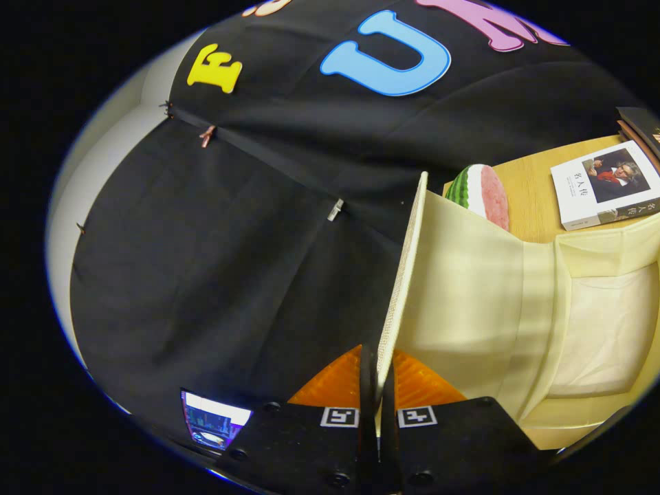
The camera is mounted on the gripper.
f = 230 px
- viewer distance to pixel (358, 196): 98cm
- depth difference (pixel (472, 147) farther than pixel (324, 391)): 46cm
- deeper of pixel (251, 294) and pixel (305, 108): pixel (251, 294)
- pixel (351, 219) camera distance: 102cm
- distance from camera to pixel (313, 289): 91cm
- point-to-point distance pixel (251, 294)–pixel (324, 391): 81cm
